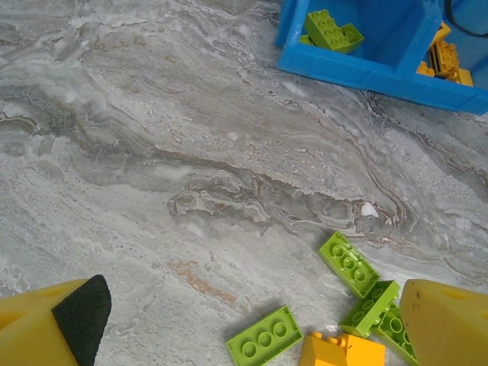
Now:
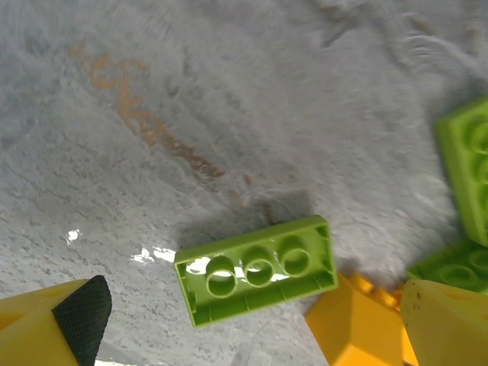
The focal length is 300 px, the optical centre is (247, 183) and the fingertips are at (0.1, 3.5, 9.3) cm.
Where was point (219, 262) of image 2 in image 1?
[245, 341]
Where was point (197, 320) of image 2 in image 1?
out of view
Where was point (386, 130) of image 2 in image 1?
[299, 260]
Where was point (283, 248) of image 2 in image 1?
[272, 325]
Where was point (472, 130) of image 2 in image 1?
[332, 249]
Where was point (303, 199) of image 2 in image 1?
[275, 300]
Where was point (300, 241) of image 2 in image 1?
[279, 319]
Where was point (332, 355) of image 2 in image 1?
out of view
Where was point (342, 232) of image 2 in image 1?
[298, 313]
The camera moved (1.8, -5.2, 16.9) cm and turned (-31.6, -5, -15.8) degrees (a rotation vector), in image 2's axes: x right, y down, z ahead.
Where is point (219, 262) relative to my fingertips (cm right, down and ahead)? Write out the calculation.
In image 1: (245, 341)
Lens distortion: small
Corrected for the turn = (245, 341) rotated by (31.6, 5, 15.8) degrees = (254, 162)
Disparity in y = 162 - 262 = -100 px
Pixels from centre = 162 - 183 = -21 px
Depth = (focal length * move down - pixels from centre * move ahead) / disparity = (300 * (-5.2) - (-21) * 16.9) / (-100) = (-1560 - (-354.9)) / (-100) = -1205.1 / (-100) = 12.1 cm
Right of the camera = (x - centre x) * depth / focal length = (219 - 247) * 12.1 / 300 = -1.1 cm
Down from the camera = (y - centre y) * depth / focal length = (262 - 183) * 12.1 / 300 = 3.2 cm
From the fingertips = (right, down, depth) - fingertips = (-1.1, 3.2, 12.1) - (0.1, 3.5, 9.3) = (-1.2, -0.3, 2.8) cm
Is that point where the fingertips would close? no
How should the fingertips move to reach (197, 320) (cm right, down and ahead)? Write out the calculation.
In image 1: out of view, so can't triangulate
Depth by eye ~ 12.3 cm
Right of the camera = (x - centre x) * depth / focal length = (197 - 247) * 12.3 / 300 = -2.0 cm
Down from the camera = (y - centre y) * depth / focal length = (320 - 183) * 12.3 / 300 = 5.6 cm
From the fingertips = (right, down, depth) - fingertips = (-2.0, 5.6, 12.3) - (0.1, 3.5, 9.3) = (-2.1, 2.1, 3.0) cm
Is that point where the fingertips would close? no
